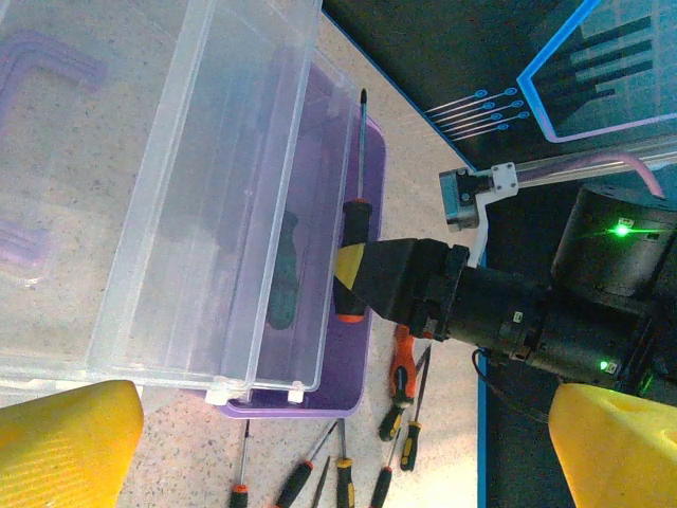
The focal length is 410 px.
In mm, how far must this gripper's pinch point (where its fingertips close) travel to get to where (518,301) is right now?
204

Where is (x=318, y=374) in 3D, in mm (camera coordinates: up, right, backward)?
(-78, -13, -267)

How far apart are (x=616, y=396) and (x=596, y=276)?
18.0 centimetres

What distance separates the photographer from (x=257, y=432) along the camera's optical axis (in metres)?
0.344

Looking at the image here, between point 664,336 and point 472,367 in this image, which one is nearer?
point 664,336

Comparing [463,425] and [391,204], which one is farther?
[463,425]

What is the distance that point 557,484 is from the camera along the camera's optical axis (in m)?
0.701

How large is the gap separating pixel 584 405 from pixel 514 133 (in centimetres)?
73.9

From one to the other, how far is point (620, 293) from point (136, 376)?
25.2cm

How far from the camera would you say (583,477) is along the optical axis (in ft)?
0.266

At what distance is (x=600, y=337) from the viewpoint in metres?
0.241

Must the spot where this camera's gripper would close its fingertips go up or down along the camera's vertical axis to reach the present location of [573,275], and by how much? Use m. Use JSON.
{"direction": "up", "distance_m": 0.021}

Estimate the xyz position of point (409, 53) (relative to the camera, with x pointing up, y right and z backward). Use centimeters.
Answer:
(27.0, 9.6, -55.3)

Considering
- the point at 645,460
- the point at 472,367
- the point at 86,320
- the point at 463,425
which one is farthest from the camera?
the point at 472,367

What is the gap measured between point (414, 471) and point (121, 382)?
0.548m

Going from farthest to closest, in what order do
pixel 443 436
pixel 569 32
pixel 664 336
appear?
pixel 443 436 > pixel 569 32 > pixel 664 336

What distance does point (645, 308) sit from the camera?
231mm

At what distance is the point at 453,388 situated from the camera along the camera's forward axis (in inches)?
26.22

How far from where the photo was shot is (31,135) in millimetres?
232

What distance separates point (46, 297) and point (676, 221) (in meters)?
0.348

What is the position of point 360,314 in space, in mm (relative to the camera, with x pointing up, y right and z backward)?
(-48, 17, -320)

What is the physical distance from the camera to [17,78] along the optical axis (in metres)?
0.229

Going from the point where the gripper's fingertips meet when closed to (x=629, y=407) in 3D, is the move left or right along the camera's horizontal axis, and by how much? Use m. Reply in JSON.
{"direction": "right", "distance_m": 0.053}

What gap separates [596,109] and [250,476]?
69.8 centimetres

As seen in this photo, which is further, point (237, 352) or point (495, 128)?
point (495, 128)

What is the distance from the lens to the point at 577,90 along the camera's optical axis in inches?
23.72

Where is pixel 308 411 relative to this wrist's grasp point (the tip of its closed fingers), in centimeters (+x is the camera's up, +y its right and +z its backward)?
(-7.8, -2.3, -20.0)
